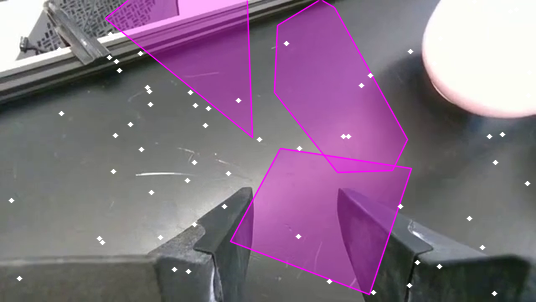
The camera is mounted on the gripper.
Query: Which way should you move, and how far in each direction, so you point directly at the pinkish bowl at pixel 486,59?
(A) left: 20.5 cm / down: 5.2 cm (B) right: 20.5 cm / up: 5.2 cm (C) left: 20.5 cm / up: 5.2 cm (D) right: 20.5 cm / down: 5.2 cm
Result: (B) right: 20.5 cm / up: 5.2 cm
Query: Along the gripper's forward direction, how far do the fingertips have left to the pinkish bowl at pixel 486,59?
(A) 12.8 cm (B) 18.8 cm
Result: (B) 18.8 cm
